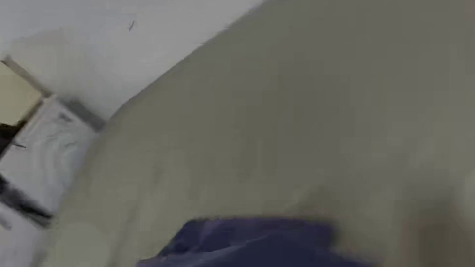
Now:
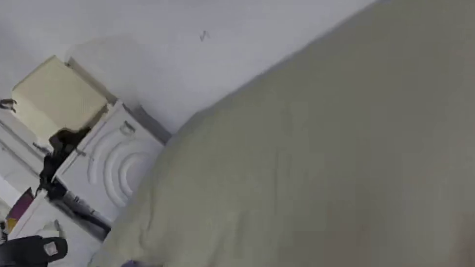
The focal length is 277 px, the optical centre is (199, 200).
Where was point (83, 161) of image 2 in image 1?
[21, 153]
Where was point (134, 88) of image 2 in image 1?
[68, 81]
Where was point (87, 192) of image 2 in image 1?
[27, 182]
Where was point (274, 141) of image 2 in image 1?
[192, 96]
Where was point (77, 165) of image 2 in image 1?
[16, 157]
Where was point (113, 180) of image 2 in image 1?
[52, 168]
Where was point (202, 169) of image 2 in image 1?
[131, 140]
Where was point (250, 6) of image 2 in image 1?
out of view
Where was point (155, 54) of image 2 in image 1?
[85, 40]
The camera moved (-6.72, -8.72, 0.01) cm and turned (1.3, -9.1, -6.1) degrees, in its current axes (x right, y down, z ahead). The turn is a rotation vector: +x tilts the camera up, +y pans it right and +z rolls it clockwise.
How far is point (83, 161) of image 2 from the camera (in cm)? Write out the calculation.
Match in image 1: (21, 153)
Lens distortion: too large to triangulate
Estimated depth ≈ 123.5 cm
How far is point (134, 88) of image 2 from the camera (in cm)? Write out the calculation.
Match in image 1: (68, 81)
Lens distortion: too large to triangulate
Estimated depth ≈ 144.3 cm
